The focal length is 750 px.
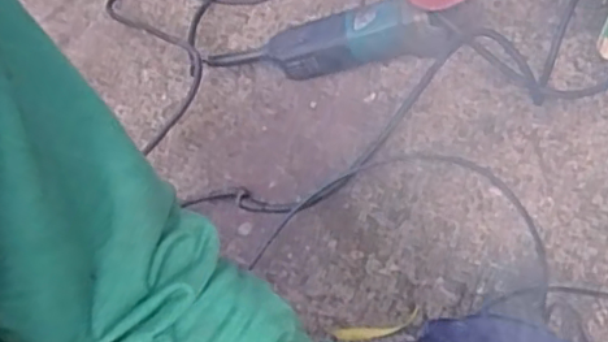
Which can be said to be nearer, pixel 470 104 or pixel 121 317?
pixel 121 317

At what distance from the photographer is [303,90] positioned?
36.79 inches

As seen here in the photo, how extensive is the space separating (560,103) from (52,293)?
592 mm

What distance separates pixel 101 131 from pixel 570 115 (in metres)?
0.553

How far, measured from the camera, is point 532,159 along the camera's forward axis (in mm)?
763

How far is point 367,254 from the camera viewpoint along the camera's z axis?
0.788m

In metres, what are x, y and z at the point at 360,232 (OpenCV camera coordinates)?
(0.062, 0.066, 0.805)

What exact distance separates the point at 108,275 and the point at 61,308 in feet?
0.097

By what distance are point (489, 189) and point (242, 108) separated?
13.86 inches

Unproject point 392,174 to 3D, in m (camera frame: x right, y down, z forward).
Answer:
(0.099, 0.004, 0.820)

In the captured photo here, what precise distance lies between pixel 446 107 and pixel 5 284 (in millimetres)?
598

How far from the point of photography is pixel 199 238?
15.54 inches

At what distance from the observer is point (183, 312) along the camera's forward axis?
367mm

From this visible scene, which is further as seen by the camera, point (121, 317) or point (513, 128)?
point (513, 128)

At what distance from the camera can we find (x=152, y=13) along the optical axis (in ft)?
3.685

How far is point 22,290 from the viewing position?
327 millimetres

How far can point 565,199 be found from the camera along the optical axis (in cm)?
72.7

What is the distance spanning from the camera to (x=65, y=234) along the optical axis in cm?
32.4

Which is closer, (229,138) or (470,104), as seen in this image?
(470,104)

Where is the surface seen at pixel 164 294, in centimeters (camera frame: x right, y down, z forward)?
(-6.5, 5.8, 36.4)

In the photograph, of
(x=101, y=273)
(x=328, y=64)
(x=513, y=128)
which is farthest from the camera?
(x=328, y=64)

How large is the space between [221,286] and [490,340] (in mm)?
180

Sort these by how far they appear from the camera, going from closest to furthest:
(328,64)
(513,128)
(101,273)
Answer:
(101,273)
(513,128)
(328,64)
